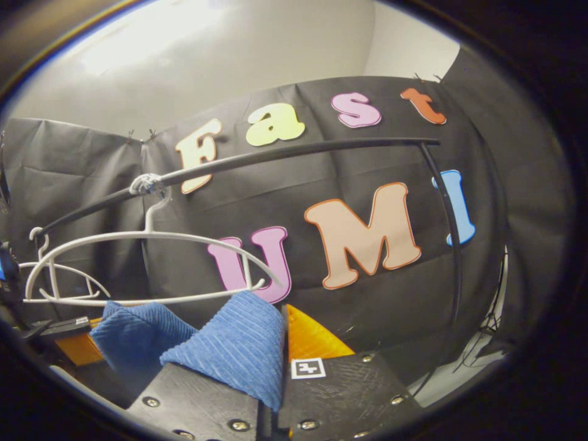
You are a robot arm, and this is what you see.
Give me the depth of point (415,285). Report lengths in centimetres.
Roughly 54.1 cm
Give me the depth of point (319,320). Report lengths in centimetres.
Roughly 57.2 cm
Give me the depth of point (384,283). Report lengths in centimetres.
Roughly 55.9 cm
